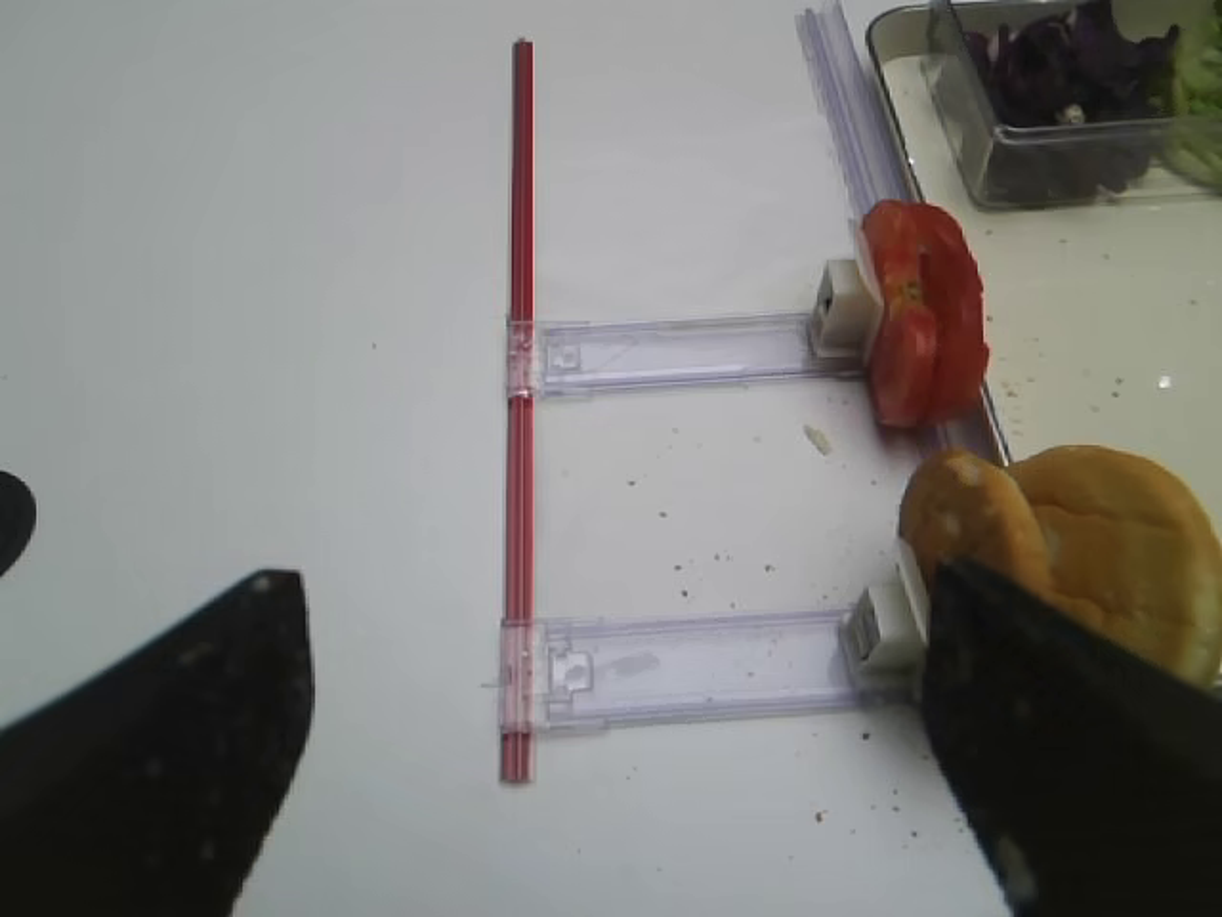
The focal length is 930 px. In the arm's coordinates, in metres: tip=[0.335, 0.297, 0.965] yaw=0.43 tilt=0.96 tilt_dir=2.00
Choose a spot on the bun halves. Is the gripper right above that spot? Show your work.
Bun halves: at (1070, 545)
Where the gripper would land: (613, 871)
Offset right in the image ≈ 0.137 m
Offset up in the image ≈ 0.078 m
Image right, in the arm's axes = (cos(yaw), sin(yaw)) = (cos(0.43), sin(0.43)) = (0.909, 0.417)
Image up, in the arm's axes = (-sin(yaw), cos(yaw)) = (-0.417, 0.909)
Move = offset right × image right + offset up × image up = 0.137 × (0.909, 0.417) + 0.078 × (-0.417, 0.909) = (0.092, 0.128) m
Target = tip + move = (0.335, 0.297) + (0.092, 0.128) = (0.427, 0.425) m
Distance to move = √(0.092² + 0.128²) = 0.158 m
Lined up (within 0.02 m)? 0.158 ≥ 0.02, so no
